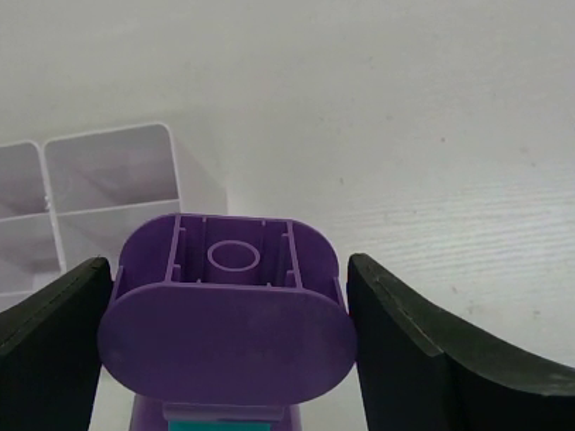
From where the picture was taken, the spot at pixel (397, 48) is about 485 mm away.
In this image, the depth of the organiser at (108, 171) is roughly 422 mm.
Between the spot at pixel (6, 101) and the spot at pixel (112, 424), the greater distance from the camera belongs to the spot at pixel (6, 101).
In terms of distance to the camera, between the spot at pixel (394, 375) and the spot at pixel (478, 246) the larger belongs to the spot at pixel (478, 246).
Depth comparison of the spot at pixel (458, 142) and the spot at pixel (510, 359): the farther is the spot at pixel (458, 142).
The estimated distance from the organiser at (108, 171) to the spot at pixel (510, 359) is 385 mm.
